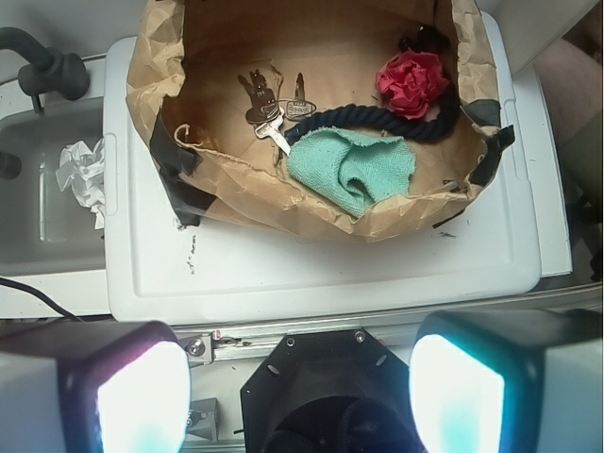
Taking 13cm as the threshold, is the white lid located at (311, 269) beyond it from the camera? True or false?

True.

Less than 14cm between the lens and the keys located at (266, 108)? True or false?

False.

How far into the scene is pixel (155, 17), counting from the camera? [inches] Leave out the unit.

7.5

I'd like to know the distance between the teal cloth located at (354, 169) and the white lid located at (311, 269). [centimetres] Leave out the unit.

9.8

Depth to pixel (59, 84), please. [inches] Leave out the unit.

11.5

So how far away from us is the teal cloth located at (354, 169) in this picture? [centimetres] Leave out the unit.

27.8

